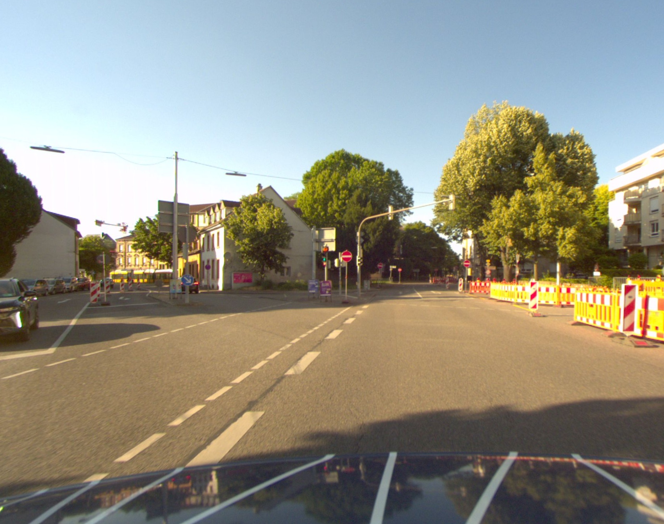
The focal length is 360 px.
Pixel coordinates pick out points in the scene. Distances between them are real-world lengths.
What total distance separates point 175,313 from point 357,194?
33.2 metres

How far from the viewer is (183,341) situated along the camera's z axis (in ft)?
32.5

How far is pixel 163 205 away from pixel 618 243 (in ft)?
163

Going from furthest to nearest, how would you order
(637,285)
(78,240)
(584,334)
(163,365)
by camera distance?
(78,240), (637,285), (584,334), (163,365)

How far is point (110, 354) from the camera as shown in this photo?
8.69 m

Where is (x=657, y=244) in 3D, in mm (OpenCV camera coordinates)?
(35595, -2069, 33304)

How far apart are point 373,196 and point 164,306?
37.1 metres

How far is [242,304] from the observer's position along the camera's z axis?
21.7 m

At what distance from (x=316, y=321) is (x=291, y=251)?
31.0 m

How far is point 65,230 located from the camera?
5479 centimetres

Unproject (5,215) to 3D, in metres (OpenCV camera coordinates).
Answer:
(-33.50, -4.76, 44.52)

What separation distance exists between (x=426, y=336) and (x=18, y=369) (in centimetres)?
841

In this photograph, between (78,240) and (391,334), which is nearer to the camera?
(391,334)

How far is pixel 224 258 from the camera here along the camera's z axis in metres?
40.1

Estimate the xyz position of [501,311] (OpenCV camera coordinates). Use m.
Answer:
(7.49, 2.16, 14.51)

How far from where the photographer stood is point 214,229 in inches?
1720

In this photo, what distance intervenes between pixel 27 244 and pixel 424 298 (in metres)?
53.3

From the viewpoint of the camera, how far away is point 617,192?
1651 inches

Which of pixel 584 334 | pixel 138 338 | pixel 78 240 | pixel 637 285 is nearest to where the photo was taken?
pixel 584 334

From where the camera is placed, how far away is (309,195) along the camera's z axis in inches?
1929

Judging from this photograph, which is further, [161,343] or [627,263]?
[627,263]

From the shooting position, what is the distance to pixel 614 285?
23728 millimetres

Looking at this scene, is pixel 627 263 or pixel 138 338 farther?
pixel 627 263
